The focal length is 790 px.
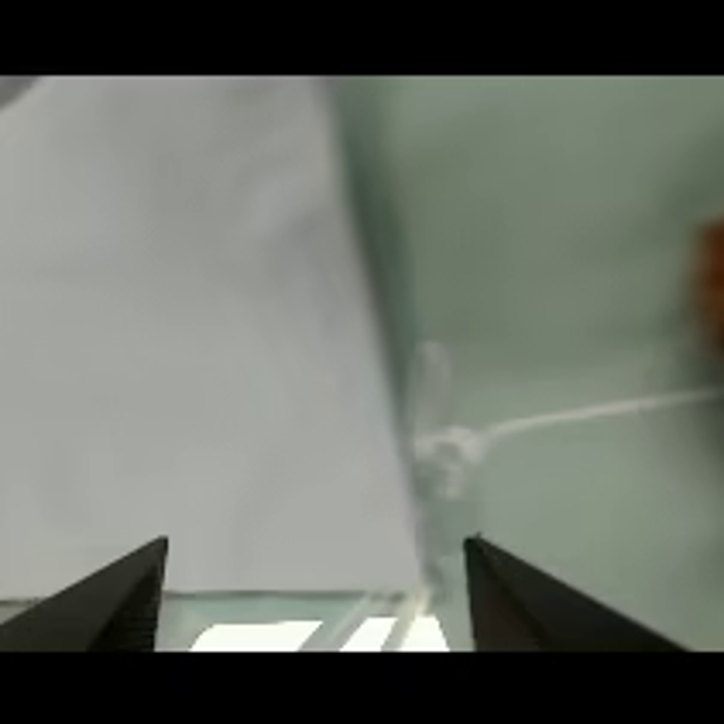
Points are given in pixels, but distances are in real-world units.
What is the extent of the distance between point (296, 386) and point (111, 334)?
0.076 metres

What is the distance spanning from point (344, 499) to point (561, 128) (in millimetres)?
120

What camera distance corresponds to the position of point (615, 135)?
176 mm

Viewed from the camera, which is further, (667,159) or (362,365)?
(362,365)

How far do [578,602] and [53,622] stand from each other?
3.89 inches

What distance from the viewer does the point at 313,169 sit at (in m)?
0.214

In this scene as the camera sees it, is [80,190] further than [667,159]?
Yes

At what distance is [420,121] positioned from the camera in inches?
7.72

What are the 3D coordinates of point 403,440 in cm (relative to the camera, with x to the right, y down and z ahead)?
(1.2, 2.2, 22.3)

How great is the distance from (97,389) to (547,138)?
17.7 centimetres

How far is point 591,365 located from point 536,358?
13mm

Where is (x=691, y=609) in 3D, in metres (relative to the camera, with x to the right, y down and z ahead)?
(0.081, 0.061, 0.198)

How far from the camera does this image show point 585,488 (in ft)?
0.660

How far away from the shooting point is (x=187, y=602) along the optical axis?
28.9 centimetres

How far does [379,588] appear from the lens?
243 millimetres

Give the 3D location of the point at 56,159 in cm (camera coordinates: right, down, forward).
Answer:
(-10.1, -6.7, 25.8)

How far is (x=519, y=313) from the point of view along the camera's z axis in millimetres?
197

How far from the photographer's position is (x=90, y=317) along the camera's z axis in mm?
270

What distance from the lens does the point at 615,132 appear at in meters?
0.176

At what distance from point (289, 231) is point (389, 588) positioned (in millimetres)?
112

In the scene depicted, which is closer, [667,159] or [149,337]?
[667,159]
